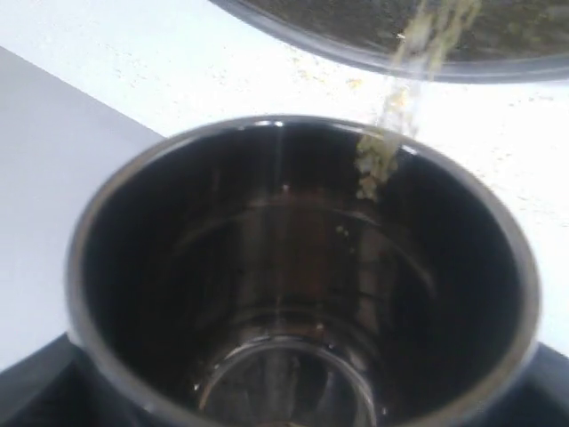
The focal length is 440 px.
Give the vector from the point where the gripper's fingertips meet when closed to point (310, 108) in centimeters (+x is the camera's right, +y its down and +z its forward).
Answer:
(1.6, -8.9, 17.2)

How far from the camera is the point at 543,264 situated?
0.332 metres

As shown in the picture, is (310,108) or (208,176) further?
(310,108)

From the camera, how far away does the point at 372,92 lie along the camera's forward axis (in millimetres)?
247

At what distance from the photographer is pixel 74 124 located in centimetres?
54.1

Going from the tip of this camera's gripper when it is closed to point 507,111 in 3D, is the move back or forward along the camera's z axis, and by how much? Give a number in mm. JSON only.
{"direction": "forward", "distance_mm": 93}

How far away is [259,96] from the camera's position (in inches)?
12.17

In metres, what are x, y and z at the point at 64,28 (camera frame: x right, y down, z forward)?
(-0.177, -0.133, 0.357)

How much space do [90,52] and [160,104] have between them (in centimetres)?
7.0

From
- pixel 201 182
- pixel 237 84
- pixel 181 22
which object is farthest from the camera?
pixel 237 84

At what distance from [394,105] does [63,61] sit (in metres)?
0.331

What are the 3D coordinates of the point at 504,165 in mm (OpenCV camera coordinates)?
(125, -16, 249)

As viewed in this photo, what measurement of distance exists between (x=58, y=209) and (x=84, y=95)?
5.56 inches

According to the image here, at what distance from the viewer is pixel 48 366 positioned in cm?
6.7

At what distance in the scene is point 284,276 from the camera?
0.421 ft

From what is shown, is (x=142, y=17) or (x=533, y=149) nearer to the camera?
(x=533, y=149)

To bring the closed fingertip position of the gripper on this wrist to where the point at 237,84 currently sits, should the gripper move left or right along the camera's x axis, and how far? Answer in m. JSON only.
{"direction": "left", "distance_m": 0.034}

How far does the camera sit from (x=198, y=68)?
31.3 centimetres

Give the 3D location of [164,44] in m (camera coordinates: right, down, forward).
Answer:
(-0.083, -0.104, 0.307)

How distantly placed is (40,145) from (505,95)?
20.72 inches

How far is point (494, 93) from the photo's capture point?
206 millimetres

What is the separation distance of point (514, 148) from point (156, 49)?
0.242m

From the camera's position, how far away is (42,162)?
540mm

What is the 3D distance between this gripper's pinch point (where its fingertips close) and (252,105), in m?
0.229

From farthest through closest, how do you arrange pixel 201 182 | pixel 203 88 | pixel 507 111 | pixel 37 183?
pixel 37 183 > pixel 203 88 > pixel 507 111 > pixel 201 182

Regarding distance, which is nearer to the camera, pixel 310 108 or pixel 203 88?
pixel 310 108

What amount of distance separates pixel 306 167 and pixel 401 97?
147mm
